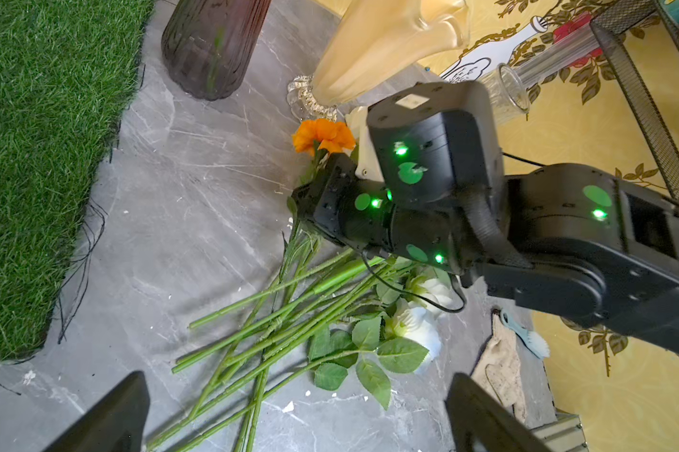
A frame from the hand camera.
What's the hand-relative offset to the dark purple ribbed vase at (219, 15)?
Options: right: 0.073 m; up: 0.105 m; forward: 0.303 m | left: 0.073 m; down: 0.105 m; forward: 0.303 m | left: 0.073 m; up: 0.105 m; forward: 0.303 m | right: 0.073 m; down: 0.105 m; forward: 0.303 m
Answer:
left: 0.073 m; up: 0.105 m; forward: 0.303 m
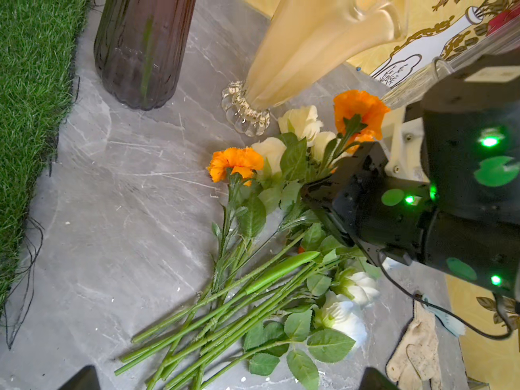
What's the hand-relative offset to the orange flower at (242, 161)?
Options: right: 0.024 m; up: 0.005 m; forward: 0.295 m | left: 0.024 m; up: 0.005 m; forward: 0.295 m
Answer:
right: 0.024 m; up: 0.005 m; forward: 0.295 m
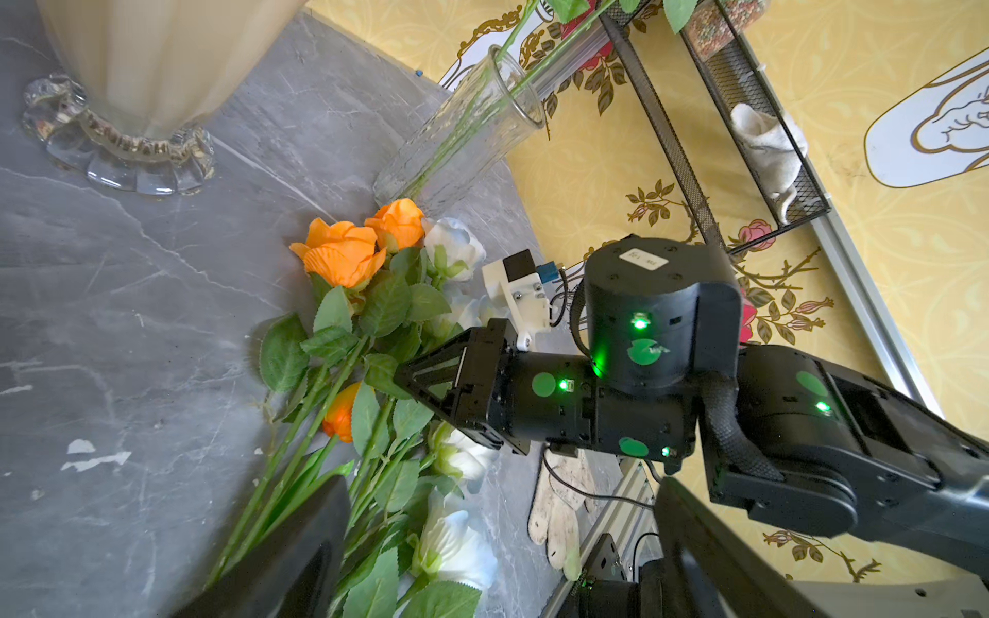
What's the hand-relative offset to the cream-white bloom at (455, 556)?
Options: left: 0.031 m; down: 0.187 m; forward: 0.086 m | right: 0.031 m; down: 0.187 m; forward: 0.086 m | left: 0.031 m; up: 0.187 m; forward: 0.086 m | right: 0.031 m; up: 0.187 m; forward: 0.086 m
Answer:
left: 0.031 m; down: 0.187 m; forward: 0.086 m
